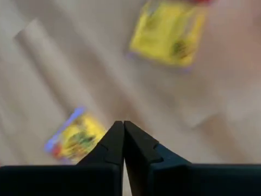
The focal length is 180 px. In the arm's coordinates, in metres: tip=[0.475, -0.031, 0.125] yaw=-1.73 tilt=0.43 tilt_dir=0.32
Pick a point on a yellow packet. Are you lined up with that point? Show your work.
Yellow packet: at (169, 31)
Going straight down, the gripper lands at: (136, 114)
Offset right in the image ~ 0.041 m
Offset up in the image ~ 0.101 m
Image right, in the arm's axes = (cos(yaw), sin(yaw)) = (cos(-1.73), sin(-1.73)) = (-0.159, -0.987)
Image up, in the arm's axes = (-sin(yaw), cos(yaw)) = (0.987, -0.159)
Move = offset right * image right + offset up * image up = 0.041 * (-0.159, -0.987) + 0.101 * (0.987, -0.159) = (0.093, -0.057) m
Target = tip + move = (0.475, -0.031) + (0.093, -0.057) = (0.568, -0.088) m
Distance to move = sqrt(0.093**2 + (-0.057)**2) = 0.109 m
Lined up (within 0.02 m)? 0.109 >= 0.02, so no
